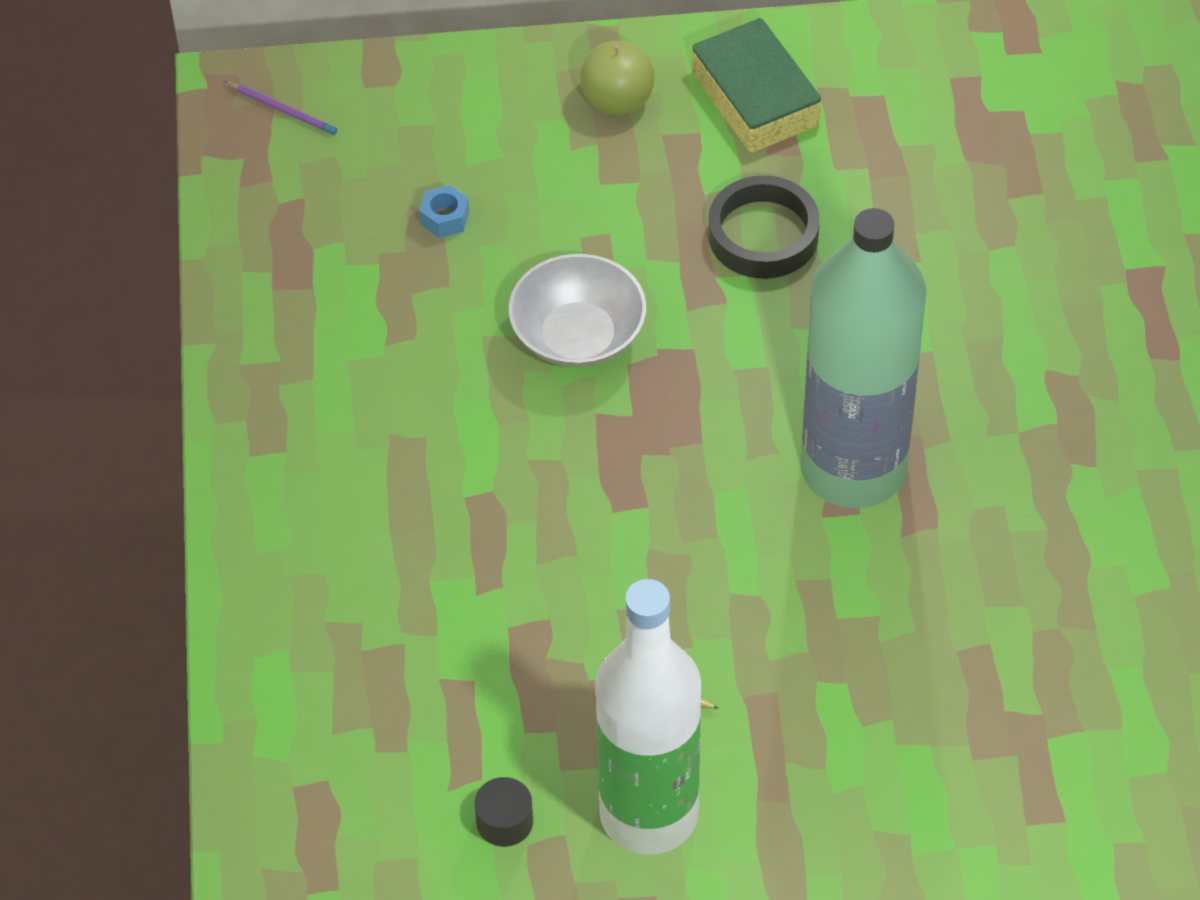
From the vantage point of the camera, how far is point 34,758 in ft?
10.810

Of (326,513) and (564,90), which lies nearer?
(326,513)

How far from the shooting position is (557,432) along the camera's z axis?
8.731 ft

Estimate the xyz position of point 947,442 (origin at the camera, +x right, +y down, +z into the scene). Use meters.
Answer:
(0.287, -0.006, 2.649)

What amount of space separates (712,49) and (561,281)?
0.918 ft

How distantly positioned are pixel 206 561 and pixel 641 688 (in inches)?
19.13

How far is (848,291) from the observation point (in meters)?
2.413

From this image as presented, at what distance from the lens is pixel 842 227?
2783mm

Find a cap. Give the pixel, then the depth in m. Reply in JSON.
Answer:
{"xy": [503, 811], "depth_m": 2.421}

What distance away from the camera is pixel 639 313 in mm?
2697

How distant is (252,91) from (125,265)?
834 mm

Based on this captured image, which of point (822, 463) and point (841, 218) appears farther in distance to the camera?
point (841, 218)

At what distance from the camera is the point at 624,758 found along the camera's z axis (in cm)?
232.2

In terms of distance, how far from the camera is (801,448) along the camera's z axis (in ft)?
8.626

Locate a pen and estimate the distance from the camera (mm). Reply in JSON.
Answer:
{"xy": [284, 108], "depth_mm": 2864}

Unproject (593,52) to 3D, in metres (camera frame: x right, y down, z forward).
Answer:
(-0.006, -0.351, 2.834)

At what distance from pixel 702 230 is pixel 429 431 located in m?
0.314

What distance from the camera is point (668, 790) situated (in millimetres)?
2357

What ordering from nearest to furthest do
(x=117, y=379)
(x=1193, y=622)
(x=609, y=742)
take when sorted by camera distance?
(x=609, y=742) → (x=1193, y=622) → (x=117, y=379)
